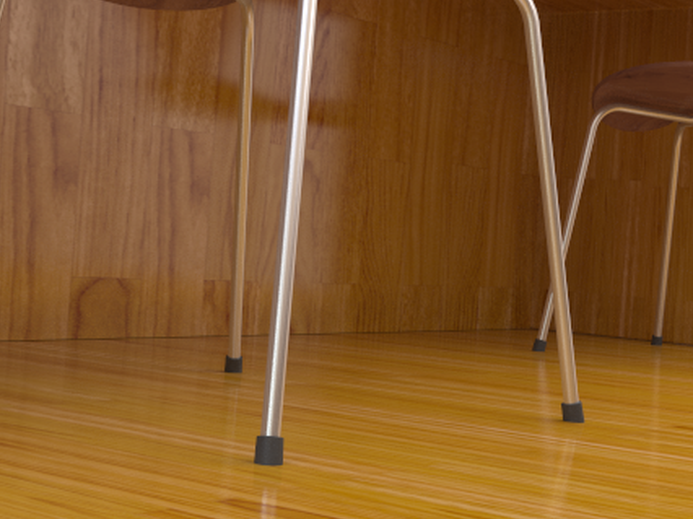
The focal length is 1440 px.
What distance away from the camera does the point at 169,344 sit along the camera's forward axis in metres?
1.68

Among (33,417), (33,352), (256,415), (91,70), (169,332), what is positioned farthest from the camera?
(169,332)

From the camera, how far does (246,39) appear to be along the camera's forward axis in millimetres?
1329

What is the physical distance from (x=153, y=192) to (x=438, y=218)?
664mm

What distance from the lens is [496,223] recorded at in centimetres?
244

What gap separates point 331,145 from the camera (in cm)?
203

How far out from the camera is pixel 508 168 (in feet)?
8.08

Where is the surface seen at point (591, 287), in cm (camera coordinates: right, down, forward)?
(42, 5, 250)

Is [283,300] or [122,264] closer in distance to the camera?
[283,300]

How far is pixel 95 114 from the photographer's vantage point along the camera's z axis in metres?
1.65

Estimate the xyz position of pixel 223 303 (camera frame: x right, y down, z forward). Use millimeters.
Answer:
(-159, 57, 1862)

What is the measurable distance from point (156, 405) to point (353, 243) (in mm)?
1024

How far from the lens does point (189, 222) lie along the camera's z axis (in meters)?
1.80

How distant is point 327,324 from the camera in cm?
206

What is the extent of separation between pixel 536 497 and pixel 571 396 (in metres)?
0.38

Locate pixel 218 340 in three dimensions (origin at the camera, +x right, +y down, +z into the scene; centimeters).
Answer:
(-16, 10, 178)

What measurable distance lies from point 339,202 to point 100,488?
1.34 m

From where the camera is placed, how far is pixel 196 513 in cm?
69

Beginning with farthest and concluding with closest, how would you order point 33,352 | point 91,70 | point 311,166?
point 311,166
point 91,70
point 33,352

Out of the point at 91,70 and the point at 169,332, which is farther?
the point at 169,332

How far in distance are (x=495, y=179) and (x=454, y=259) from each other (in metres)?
0.18

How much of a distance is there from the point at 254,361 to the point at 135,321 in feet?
0.84

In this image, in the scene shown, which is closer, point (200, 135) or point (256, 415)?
point (256, 415)
